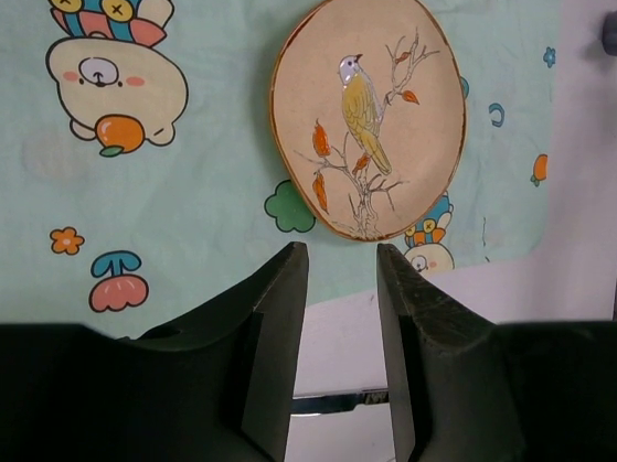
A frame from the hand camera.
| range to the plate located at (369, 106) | 35.4 centimeters |
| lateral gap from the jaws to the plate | right 1.7 centimeters |
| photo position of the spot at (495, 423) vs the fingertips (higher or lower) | lower |
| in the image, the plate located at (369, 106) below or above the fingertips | above |
